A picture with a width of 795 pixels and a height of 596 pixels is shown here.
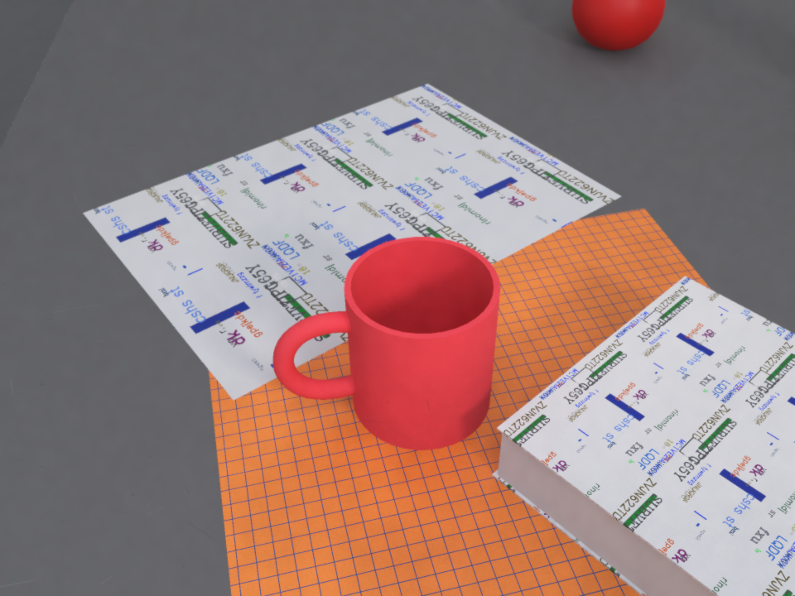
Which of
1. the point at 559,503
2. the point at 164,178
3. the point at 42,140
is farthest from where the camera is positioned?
the point at 42,140

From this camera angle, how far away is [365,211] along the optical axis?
0.541 meters

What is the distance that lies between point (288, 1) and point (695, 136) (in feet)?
1.410

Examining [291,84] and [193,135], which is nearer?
[193,135]

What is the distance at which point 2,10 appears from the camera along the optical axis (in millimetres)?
3069

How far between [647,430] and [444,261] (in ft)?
0.405

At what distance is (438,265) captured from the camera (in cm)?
40.2

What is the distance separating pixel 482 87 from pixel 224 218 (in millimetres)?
259

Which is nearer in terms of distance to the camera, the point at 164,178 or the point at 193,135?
the point at 164,178

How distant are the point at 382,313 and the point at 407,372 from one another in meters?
0.065

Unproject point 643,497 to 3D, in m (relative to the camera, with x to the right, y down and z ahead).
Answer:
(0.100, 0.081, 0.330)

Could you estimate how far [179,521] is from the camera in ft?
1.199

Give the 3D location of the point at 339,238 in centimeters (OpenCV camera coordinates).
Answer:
(-3.7, -3.8, 51.9)

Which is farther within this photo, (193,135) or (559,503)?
(193,135)

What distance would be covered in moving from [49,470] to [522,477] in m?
0.224

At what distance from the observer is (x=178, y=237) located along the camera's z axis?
0.522m

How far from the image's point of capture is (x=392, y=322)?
1.394ft

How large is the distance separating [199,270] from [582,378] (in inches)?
9.66

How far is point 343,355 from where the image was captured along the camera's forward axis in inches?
17.38

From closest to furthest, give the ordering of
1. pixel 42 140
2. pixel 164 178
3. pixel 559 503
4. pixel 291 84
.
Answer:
pixel 559 503 < pixel 164 178 < pixel 42 140 < pixel 291 84

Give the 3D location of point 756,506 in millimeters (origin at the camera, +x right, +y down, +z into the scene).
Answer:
(144, 84, 326)

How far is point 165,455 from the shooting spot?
39.3 centimetres

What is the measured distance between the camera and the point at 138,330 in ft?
1.505
